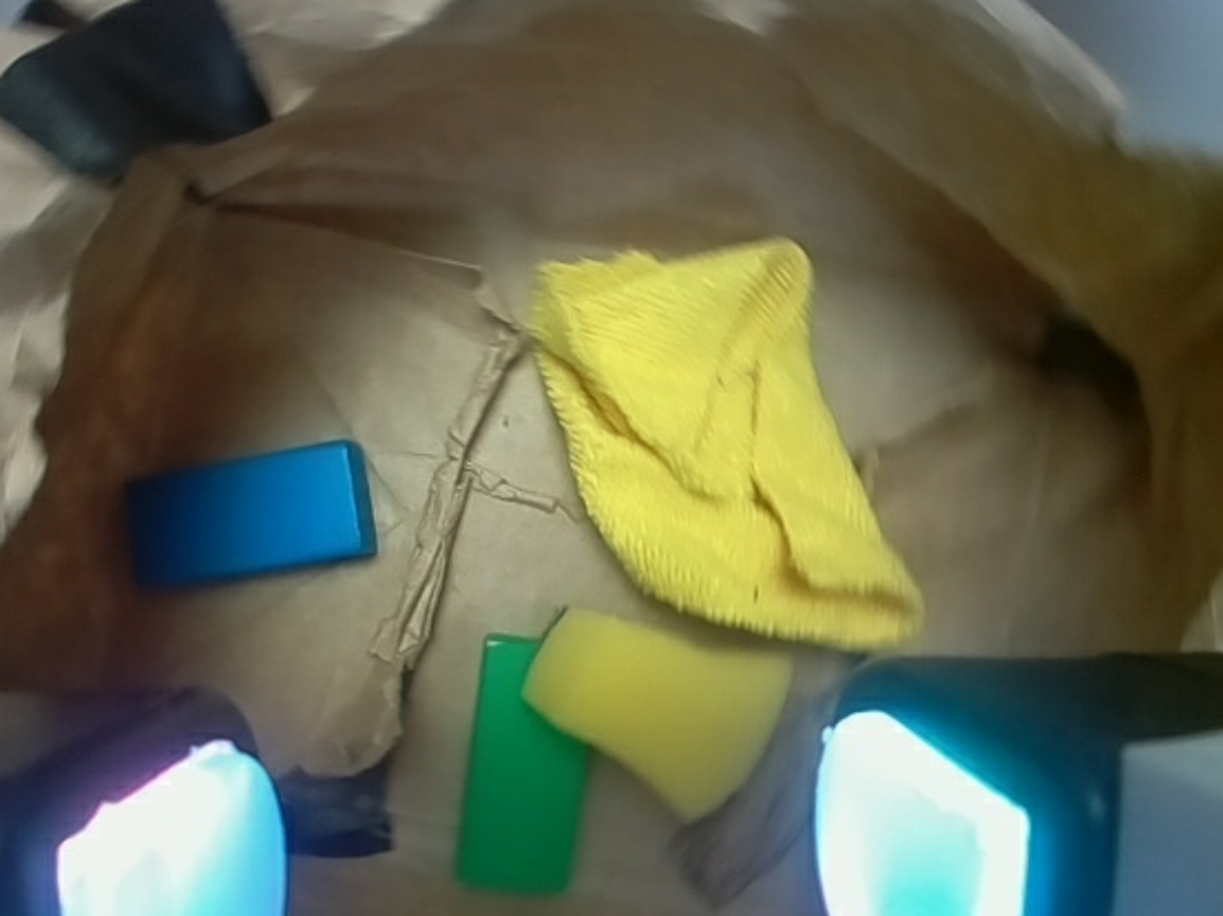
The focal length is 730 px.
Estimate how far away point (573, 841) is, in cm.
17.5
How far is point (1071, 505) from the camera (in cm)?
17.8
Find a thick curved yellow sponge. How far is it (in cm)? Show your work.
Pixel: (677, 709)
Opposite edges: (544, 641), (762, 750)
Apparent span = sqrt((762 - 544)^2 + (750 - 641)^2) = 244 px
True span: about 5.6 cm
Depth = focal length * true span / apparent span = 730 * 5.6 / 244 = 16.8 cm
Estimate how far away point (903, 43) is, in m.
0.120
